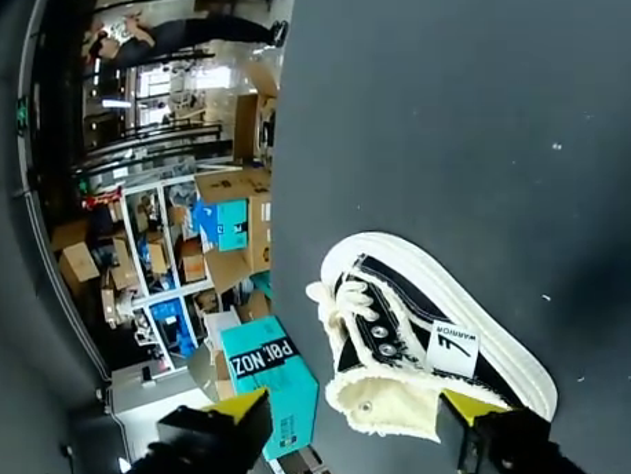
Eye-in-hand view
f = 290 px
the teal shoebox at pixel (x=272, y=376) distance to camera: 520 millimeters
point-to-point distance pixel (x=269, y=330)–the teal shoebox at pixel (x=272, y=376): 131 millimeters
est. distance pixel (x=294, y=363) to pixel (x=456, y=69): 566 millimeters
